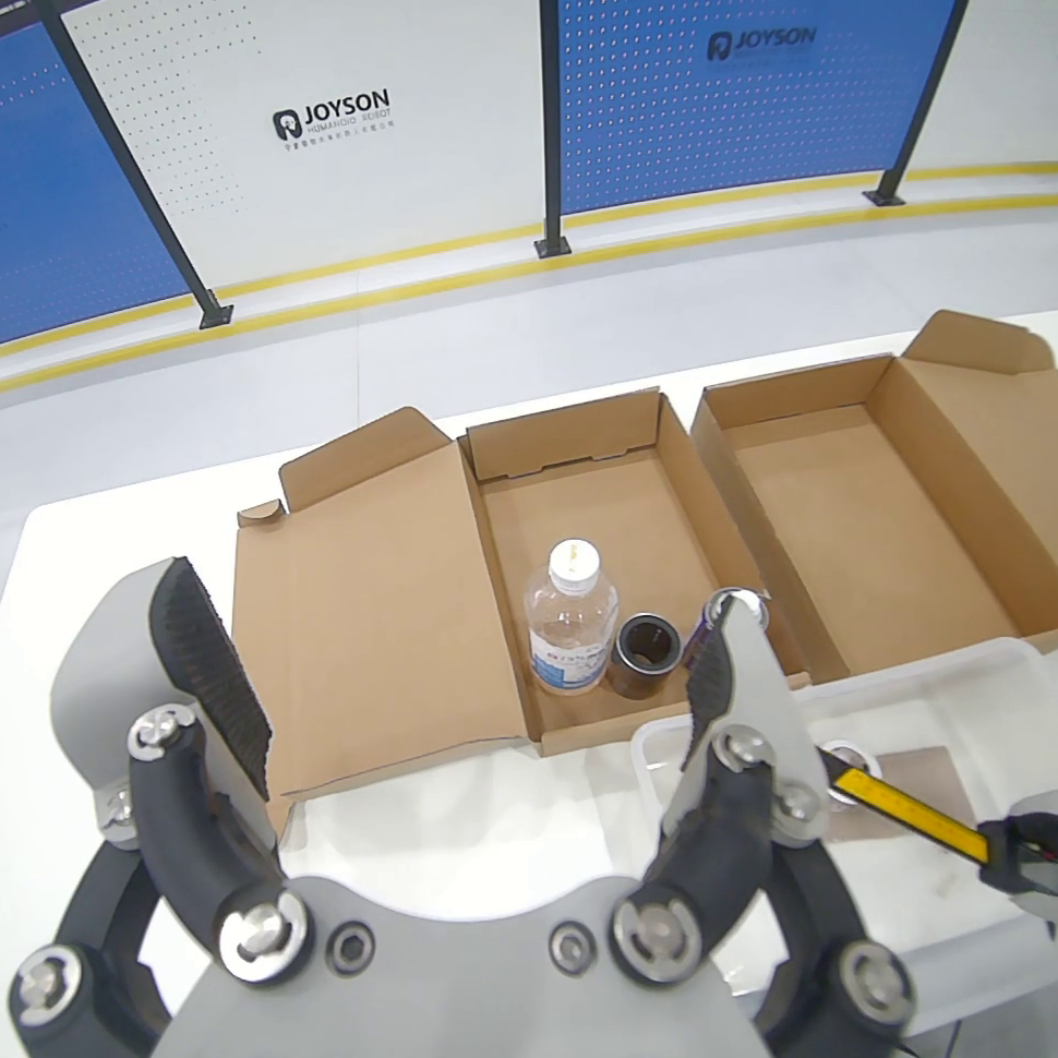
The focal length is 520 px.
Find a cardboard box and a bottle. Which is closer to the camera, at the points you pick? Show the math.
Cardboard box: at (379, 617), depth ≈ 47.5 cm
Bottle: at (573, 601), depth ≈ 33.5 cm
Compare the depths: 33.5 < 47.5
Answer: bottle
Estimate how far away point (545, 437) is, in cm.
54.5
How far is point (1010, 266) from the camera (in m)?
1.908
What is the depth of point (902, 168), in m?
2.094
